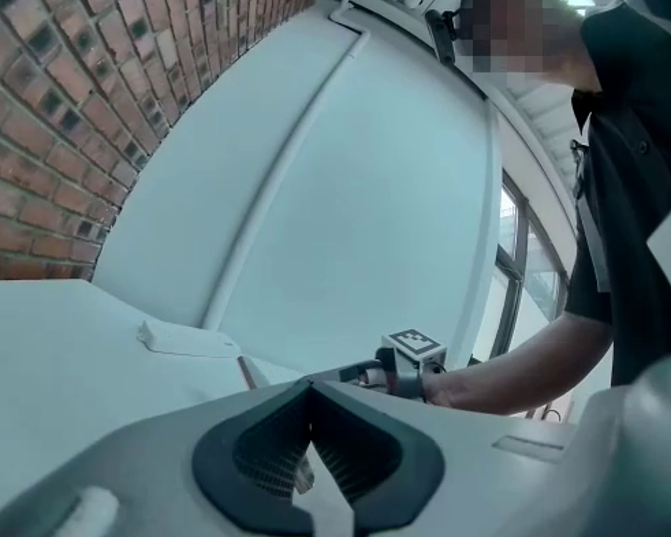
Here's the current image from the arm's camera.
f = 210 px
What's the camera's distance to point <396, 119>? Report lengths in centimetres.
The estimated depth of point <396, 119> from the camera is 77cm.
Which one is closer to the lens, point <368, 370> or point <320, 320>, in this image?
Weighing point <368, 370> against point <320, 320> for camera distance, the nearer is point <368, 370>.
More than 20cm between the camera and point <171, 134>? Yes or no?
yes
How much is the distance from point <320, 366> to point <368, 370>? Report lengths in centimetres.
Point <320, 366> and point <368, 370> are 41cm apart.
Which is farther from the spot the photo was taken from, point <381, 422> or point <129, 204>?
When point <381, 422> and point <129, 204> are compared by camera distance, the farther is point <129, 204>.
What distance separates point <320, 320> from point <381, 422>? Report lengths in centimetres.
A straight line from point <320, 320> to point <381, 422> would be 54cm long.
